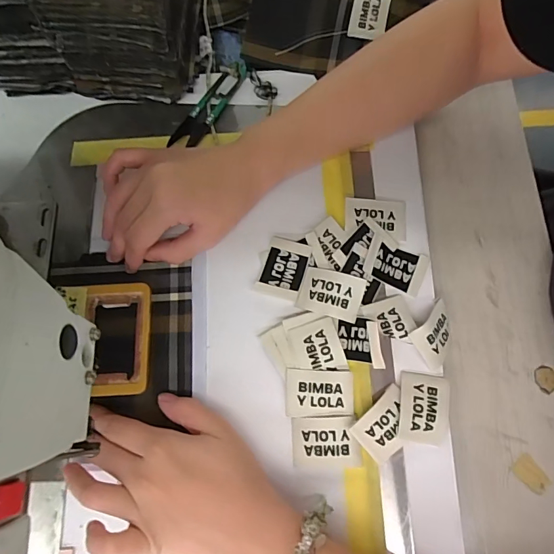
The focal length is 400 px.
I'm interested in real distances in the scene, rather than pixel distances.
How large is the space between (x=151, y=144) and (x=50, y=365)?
23.0 cm

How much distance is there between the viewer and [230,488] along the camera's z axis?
24.7cm

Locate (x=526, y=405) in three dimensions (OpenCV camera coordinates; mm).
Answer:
(189, 98, 306)

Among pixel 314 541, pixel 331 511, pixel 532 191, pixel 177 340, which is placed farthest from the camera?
pixel 532 191

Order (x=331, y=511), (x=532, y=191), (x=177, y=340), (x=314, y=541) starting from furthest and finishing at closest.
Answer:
1. (x=532, y=191)
2. (x=177, y=340)
3. (x=331, y=511)
4. (x=314, y=541)

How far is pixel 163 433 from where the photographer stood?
269 millimetres

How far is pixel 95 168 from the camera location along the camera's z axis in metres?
0.357

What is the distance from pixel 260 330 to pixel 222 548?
141 mm

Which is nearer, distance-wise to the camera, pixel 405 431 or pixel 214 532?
pixel 214 532

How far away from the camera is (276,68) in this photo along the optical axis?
37.6cm

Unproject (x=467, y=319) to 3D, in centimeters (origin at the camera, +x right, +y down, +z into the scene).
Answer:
(15.2, 3.4, 32.3)

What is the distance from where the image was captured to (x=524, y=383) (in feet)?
1.016

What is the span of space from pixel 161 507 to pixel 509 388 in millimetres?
263

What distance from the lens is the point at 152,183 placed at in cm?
27.4

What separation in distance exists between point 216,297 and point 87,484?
0.490ft

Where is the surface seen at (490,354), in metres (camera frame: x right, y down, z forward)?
(0.168, 0.061, 0.317)

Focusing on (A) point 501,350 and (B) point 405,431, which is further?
(A) point 501,350

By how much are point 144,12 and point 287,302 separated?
22.9 centimetres

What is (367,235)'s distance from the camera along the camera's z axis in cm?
32.0

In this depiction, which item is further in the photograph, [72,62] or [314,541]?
[72,62]

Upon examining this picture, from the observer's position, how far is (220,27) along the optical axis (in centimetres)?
38.9

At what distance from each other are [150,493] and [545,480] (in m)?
0.276

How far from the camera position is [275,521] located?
23.7 centimetres
